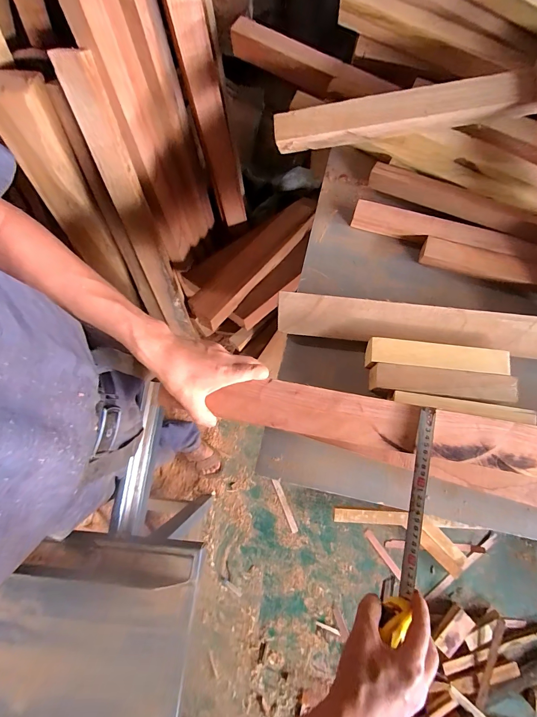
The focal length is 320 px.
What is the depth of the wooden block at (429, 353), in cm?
51.3
